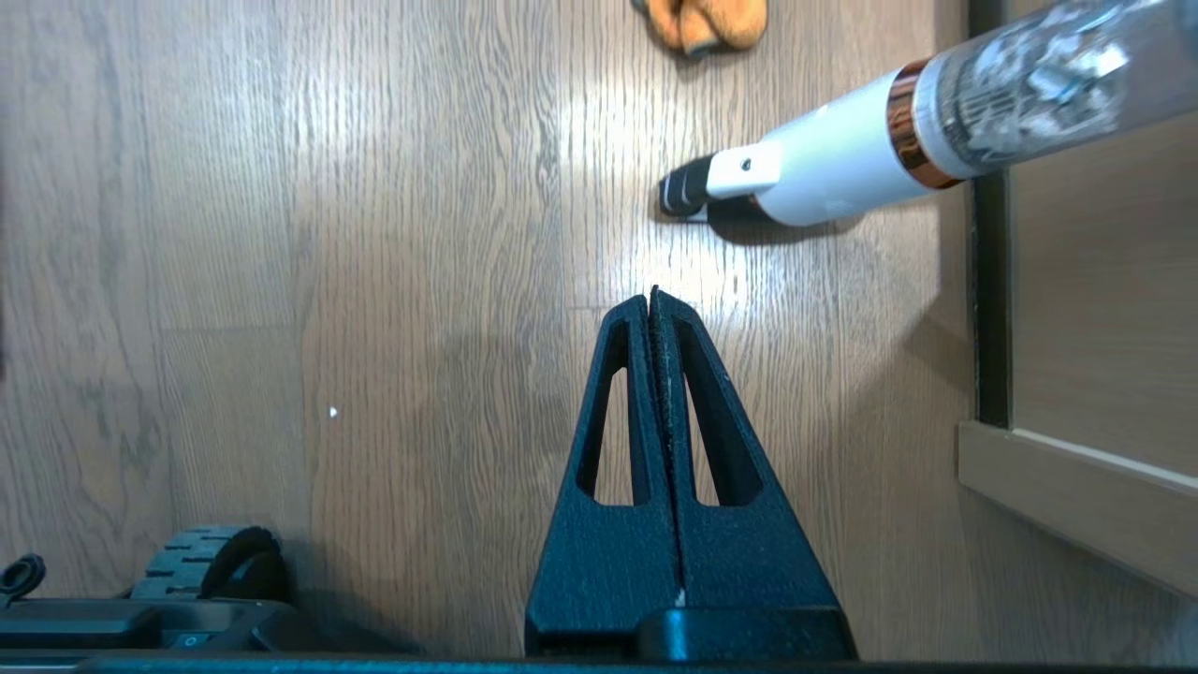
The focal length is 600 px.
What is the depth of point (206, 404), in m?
0.56
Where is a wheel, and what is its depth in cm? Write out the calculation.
Position in the image: (218, 563)
Endpoints: (151, 561), (284, 564)
Size in pixels = sqrt((284 - 151)^2 + (564 - 561)^2) = 133 px
Physical size: about 10.7 cm
Depth = focal length * physical size / size in pixels = 600 * 10.7 / 133 = 48.3 cm
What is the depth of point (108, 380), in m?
0.56
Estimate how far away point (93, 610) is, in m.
0.36
